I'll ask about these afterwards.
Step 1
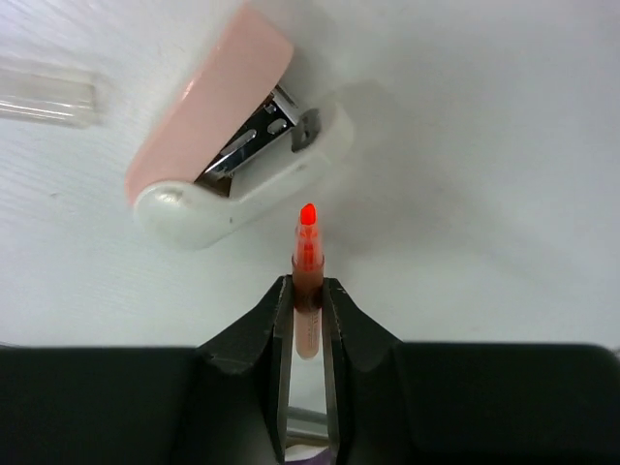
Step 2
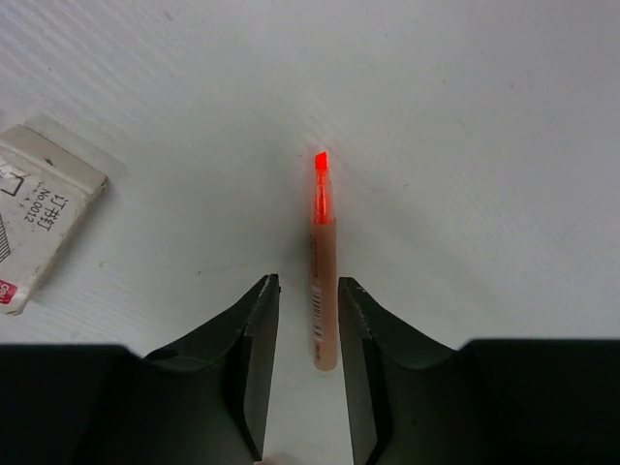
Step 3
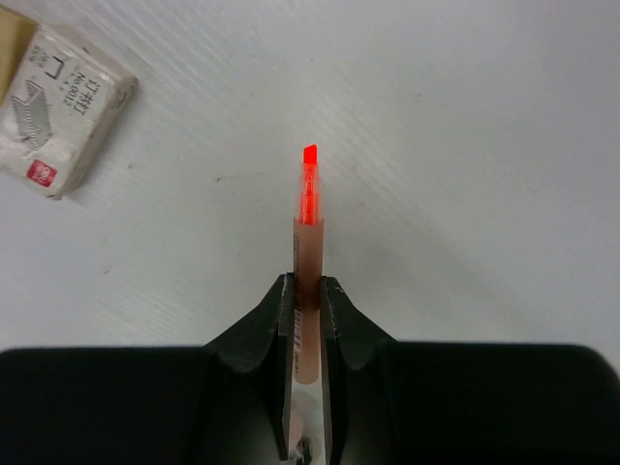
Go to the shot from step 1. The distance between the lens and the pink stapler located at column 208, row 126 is 9 cm.
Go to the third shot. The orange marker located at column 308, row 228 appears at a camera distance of 13 cm.
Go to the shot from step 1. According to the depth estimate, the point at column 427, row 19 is 10 cm from the camera.
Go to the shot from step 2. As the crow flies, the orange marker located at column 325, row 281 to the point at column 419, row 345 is 8 cm.
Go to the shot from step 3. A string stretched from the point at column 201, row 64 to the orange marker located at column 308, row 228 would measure 8 cm.
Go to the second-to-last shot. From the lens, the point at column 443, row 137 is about 15 cm away.
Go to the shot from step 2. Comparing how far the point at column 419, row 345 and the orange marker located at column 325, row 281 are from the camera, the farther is the orange marker located at column 325, row 281.
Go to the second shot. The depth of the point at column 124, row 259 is 14 cm.
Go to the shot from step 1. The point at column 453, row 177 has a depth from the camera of 13 cm.
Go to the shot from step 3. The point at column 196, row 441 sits 4 cm from the camera.
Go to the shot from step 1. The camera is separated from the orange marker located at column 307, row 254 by 12 cm.
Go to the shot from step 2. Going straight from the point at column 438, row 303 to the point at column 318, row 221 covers 8 cm.
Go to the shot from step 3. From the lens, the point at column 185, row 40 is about 14 cm away.
